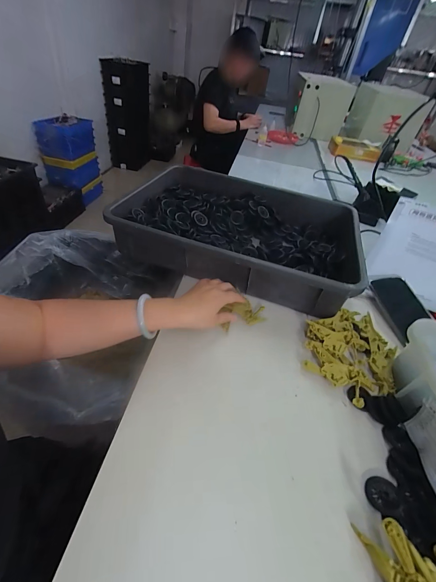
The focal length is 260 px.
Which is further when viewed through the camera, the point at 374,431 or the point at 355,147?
the point at 355,147

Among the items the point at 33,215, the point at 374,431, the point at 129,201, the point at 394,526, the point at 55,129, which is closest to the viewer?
the point at 394,526

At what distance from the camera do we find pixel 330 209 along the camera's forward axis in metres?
0.674

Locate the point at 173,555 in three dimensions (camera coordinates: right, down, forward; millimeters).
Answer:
(-48, 280, 288)

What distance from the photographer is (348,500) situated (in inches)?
12.48

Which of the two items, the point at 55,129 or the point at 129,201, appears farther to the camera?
the point at 55,129

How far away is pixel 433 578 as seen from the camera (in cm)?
24.5

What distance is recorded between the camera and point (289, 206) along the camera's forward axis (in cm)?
71.2

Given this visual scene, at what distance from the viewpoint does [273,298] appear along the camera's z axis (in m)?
0.509

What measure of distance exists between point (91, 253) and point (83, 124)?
69.84 inches

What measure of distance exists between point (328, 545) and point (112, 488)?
247 millimetres

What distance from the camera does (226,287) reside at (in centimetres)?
44.7

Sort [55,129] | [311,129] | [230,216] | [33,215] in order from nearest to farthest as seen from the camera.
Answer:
[230,216] < [33,215] < [311,129] < [55,129]

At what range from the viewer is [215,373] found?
0.412 m

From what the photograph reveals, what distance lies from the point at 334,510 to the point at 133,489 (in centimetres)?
23.6

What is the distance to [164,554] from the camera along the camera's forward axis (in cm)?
28.8

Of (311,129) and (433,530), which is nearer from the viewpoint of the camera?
(433,530)

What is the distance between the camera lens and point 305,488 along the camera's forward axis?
0.328 meters

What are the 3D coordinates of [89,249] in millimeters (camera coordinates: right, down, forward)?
(-370, -120, 743)

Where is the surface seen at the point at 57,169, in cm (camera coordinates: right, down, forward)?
(-116.9, -88.9, 185.2)

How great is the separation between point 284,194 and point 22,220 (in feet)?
4.223

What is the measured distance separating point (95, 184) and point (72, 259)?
1.789 meters

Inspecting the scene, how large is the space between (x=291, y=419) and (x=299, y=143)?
4.887ft
